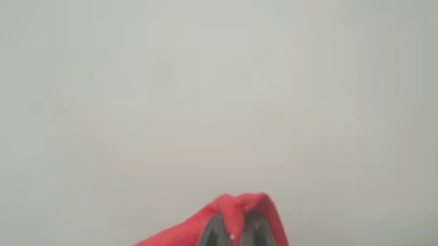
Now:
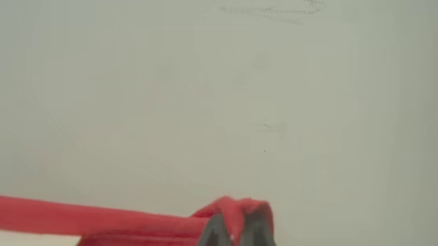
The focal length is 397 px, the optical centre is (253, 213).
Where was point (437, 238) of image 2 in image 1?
out of view
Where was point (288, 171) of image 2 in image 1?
out of view
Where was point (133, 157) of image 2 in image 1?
out of view
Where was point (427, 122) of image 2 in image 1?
out of view
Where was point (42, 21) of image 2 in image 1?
out of view
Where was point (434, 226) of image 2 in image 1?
out of view
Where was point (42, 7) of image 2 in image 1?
out of view
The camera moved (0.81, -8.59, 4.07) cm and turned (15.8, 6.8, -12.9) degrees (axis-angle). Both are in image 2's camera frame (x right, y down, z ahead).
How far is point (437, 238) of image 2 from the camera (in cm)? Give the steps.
In image 1: out of view, so can't triangulate
Depth: about 41.3 cm
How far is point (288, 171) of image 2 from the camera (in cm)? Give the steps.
In image 1: out of view, so can't triangulate
Depth: about 40.6 cm
